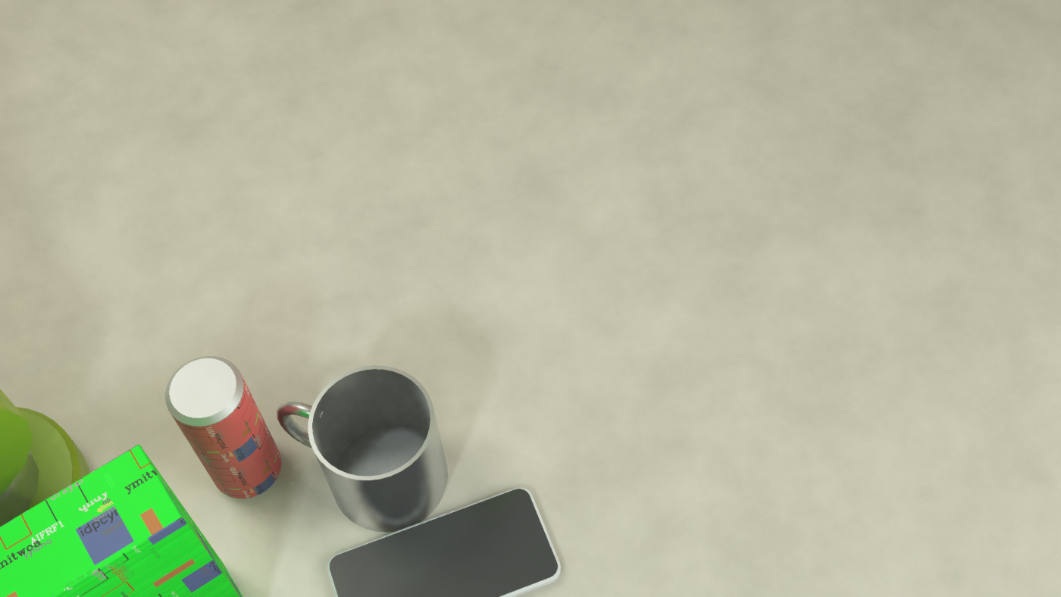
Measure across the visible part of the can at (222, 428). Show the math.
True span ≈ 5.1 cm
Endpoints: (190, 445), (258, 410)
Span in the image = √((258 − 190)² + (445 − 410)²) = 76 px
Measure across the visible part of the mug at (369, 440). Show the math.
True span ≈ 12.3 cm
Endpoints: (338, 376), (411, 525)
Span in the image = √((411 − 338)² + (525 − 376)²) = 166 px
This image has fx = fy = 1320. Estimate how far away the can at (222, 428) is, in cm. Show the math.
Depth = focal length × true span ÷ span in the image = 1320 × 5.1 ÷ 76 = 88.6 cm
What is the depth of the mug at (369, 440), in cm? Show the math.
Depth = focal length × true span ÷ span in the image = 1320 × 12.3 ÷ 166 = 97.8 cm
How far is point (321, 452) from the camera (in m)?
0.935
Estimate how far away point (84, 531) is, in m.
0.753
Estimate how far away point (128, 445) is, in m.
1.011
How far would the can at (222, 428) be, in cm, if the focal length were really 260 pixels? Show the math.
Depth = focal length × true span ÷ span in the image = 260 × 5.1 ÷ 76 = 17.4 cm
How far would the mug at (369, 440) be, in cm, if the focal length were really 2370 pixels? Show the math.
Depth = focal length × true span ÷ span in the image = 2370 × 12.3 ÷ 166 = 175.6 cm
